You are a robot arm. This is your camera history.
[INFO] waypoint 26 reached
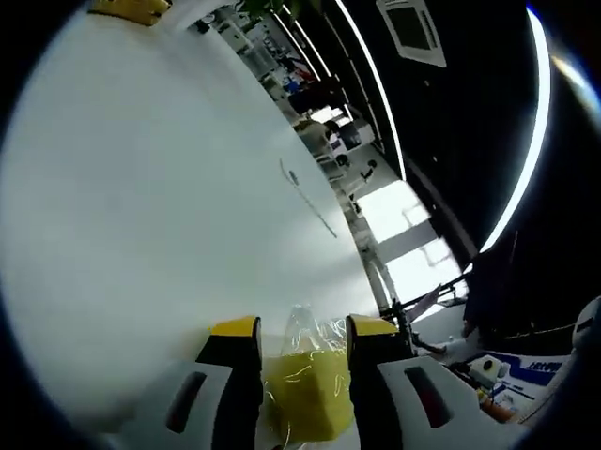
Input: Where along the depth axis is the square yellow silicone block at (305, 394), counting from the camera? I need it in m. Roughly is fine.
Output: Roughly 0.09 meters.
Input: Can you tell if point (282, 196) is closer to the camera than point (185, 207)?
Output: No.
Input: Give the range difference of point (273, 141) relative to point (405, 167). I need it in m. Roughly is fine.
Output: Roughly -4.72 meters.
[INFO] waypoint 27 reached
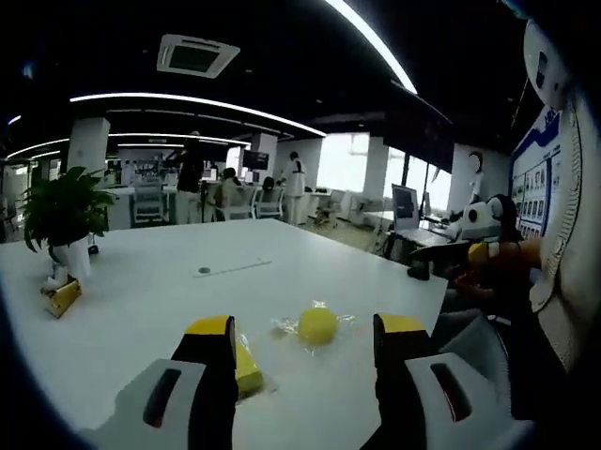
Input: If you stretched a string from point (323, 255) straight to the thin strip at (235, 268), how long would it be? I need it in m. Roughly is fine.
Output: Roughly 0.38 meters.
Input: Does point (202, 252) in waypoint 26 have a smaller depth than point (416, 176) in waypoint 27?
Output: Yes.
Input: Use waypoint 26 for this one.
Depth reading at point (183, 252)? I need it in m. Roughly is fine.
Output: Roughly 0.11 meters.
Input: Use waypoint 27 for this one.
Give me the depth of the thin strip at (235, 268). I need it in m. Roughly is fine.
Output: Roughly 0.61 meters.
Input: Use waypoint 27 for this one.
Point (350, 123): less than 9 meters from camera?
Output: Yes.
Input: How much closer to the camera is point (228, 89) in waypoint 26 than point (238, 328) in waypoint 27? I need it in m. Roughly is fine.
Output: 0.05 meters.
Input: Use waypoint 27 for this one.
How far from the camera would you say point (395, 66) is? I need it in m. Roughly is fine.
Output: Roughly 1.53 meters.
